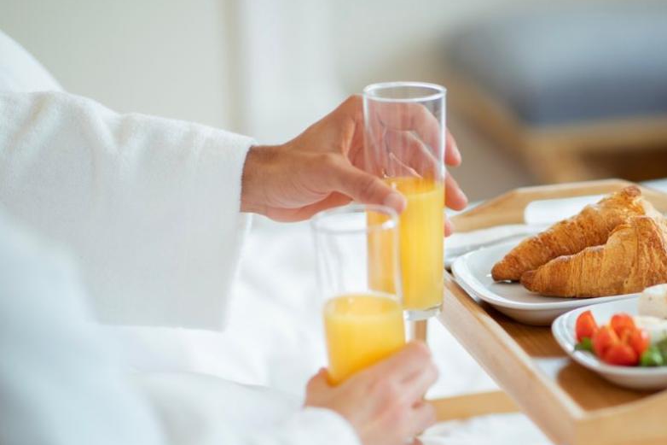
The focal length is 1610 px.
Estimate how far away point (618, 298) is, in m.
1.058
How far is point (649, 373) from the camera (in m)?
0.939
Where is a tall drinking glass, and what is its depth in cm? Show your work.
Location: (414, 178)
Opposite edges: (401, 83), (426, 317)
Apparent size = sqrt((426 - 401)**2 + (317 - 83)**2) = 235 px
Physical size ~ 15.5 cm
Distance = focal length * physical size / apparent size = 1610 * 15.5 / 235 = 106.2 cm
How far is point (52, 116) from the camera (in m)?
1.136
